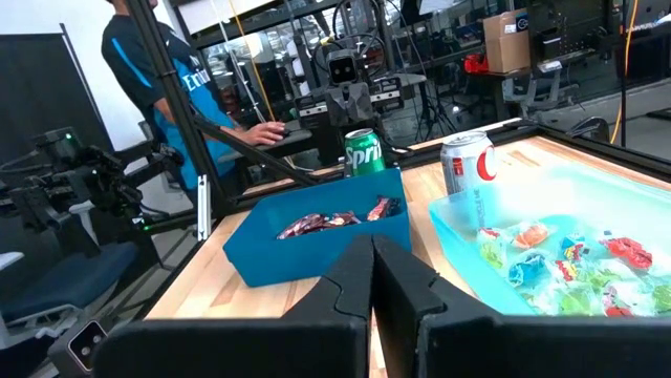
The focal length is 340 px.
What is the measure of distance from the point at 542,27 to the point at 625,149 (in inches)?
78.89

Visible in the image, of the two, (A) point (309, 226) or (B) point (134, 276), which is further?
(B) point (134, 276)

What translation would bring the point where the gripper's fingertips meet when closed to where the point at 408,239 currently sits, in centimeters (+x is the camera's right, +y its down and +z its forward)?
(7.2, 4.4, 31.6)

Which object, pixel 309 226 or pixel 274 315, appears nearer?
pixel 274 315

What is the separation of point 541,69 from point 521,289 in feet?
7.666

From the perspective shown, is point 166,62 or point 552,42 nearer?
point 166,62

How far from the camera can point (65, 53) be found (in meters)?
2.166

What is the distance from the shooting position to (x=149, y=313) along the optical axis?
0.485 m

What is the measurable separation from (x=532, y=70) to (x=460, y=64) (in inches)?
46.47

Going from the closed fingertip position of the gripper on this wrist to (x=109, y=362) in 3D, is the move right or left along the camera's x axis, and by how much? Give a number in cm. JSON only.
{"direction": "left", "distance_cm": 3.6}

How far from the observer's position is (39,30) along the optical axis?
2143 millimetres

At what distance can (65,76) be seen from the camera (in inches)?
83.69

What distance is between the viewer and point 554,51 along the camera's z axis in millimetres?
2127

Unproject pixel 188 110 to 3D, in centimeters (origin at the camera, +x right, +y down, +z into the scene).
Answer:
(-32.8, -16.8, 72.0)

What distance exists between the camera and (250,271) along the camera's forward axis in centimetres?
46.0

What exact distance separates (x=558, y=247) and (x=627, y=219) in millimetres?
89

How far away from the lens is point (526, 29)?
2.183 metres

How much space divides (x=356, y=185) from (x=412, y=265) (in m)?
0.508

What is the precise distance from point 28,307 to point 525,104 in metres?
3.716

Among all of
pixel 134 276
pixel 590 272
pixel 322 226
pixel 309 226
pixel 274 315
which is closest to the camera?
pixel 590 272

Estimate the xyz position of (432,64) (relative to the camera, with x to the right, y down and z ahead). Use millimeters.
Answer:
(892, -1237, 3359)

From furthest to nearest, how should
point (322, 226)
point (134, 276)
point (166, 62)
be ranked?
point (134, 276) > point (166, 62) > point (322, 226)

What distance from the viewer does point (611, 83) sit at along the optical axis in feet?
9.493

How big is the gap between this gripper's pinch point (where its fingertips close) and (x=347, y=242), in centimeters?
32.2

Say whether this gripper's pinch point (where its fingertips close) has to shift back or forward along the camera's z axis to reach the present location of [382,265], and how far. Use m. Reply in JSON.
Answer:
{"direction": "back", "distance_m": 0.025}

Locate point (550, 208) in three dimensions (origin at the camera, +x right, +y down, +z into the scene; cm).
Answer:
(26.5, 2.4, 42.9)

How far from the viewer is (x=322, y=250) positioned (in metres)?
0.436
